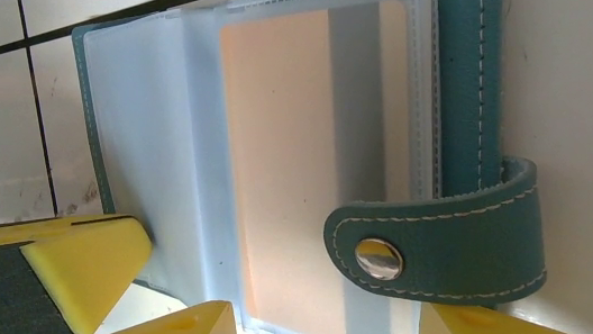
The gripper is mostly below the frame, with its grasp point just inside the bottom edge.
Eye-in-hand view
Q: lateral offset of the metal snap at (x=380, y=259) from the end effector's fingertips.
10 millimeters right, roughly.
